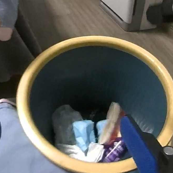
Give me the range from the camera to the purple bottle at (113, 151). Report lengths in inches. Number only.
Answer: 13.8
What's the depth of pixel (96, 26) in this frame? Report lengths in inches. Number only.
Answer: 33.1
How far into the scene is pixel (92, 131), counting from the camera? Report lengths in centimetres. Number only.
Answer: 36.6
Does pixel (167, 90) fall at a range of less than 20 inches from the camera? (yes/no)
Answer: Yes.
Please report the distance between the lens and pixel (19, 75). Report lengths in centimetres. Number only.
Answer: 58.2
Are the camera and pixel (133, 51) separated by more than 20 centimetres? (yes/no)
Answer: Yes.
